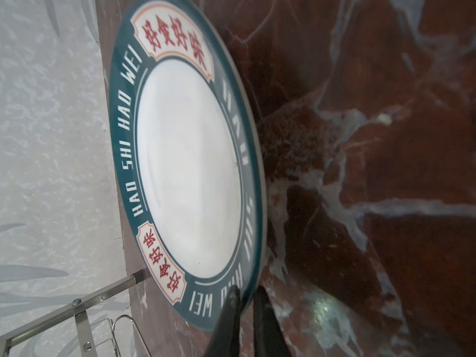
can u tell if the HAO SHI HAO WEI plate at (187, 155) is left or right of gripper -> left
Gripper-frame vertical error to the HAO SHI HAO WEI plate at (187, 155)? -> 0.039 m up
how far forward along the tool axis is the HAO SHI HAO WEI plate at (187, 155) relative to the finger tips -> about 0.071 m
